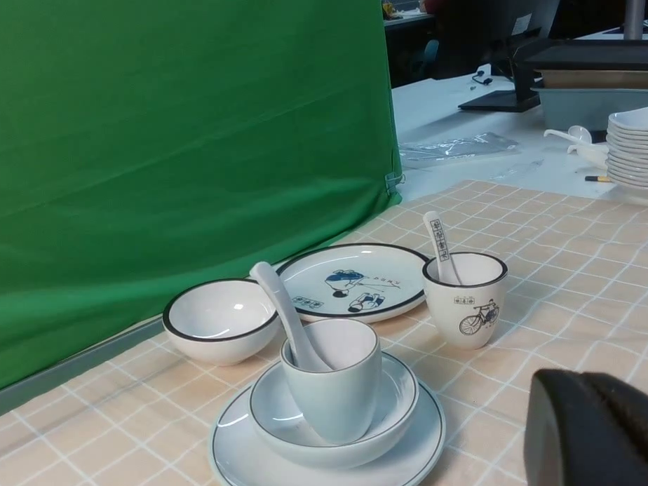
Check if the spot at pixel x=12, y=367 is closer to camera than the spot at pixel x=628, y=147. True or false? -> true
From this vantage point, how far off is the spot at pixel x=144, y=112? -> Roughly 67.8 cm.
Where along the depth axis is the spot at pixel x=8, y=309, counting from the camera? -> Estimated at 61.5 cm.
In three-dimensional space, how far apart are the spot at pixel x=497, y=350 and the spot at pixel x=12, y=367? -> Straight line: 46.4 cm.
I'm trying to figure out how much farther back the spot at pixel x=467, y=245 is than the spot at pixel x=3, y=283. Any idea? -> Roughly 21.1 cm farther from the camera.
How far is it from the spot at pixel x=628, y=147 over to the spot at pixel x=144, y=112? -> ~64.8 cm
